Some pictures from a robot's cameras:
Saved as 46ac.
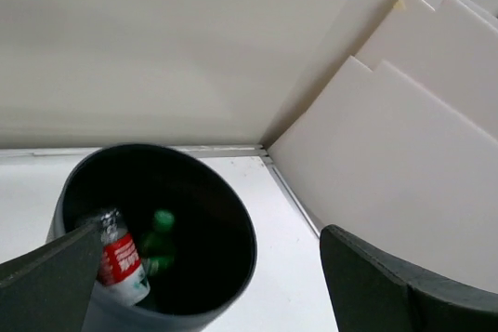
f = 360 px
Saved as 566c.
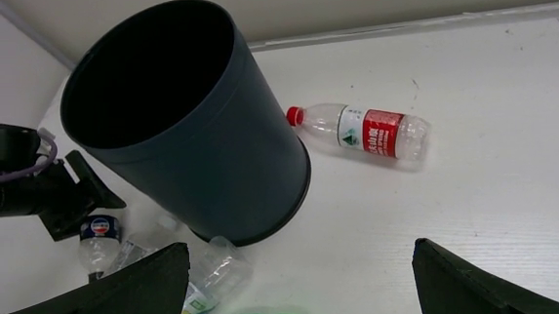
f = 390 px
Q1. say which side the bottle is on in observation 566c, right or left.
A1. right

